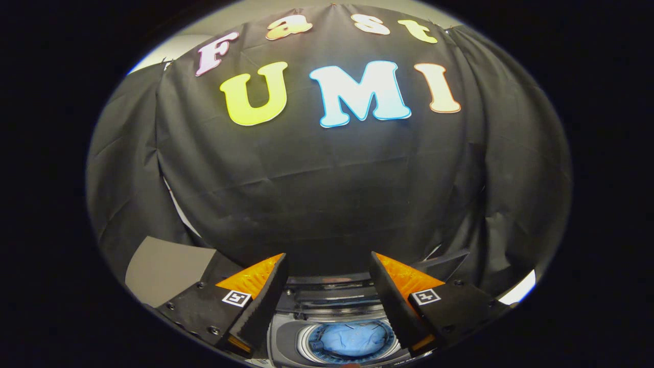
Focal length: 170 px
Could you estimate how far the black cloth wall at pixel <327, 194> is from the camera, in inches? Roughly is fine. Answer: 27 in.
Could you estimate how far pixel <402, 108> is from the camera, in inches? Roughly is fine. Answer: 20 in.
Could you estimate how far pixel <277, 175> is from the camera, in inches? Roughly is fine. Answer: 26 in.
